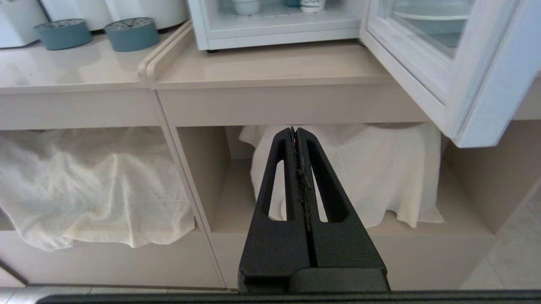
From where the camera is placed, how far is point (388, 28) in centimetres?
44.6

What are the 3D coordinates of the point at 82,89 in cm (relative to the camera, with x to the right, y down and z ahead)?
(-36.4, -12.1, 52.9)

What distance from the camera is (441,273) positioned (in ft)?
2.94

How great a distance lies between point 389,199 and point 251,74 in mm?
545

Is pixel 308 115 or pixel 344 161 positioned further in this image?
pixel 344 161

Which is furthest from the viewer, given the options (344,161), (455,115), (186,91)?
(344,161)

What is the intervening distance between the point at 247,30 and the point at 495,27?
447 mm

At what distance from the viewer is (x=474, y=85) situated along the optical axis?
25.0 cm

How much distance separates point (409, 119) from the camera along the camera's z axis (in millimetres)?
533

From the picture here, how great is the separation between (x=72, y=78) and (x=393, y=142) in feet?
2.39

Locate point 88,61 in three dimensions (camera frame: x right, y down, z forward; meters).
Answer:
(-0.413, -0.205, 0.621)

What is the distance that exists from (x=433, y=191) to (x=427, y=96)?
585mm

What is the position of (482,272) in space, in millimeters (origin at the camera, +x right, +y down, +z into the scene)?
(860, 488, 1078)

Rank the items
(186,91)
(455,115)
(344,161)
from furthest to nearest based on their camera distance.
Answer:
(344,161) → (186,91) → (455,115)

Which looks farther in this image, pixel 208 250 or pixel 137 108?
pixel 208 250

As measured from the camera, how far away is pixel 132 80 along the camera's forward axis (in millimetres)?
521

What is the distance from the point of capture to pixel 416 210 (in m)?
0.76

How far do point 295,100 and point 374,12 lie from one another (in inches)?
8.41

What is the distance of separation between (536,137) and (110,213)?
1.16 metres

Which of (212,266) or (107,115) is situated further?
(212,266)

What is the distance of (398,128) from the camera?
25.84 inches

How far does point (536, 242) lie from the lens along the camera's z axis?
3.808 feet

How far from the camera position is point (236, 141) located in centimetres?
101.5
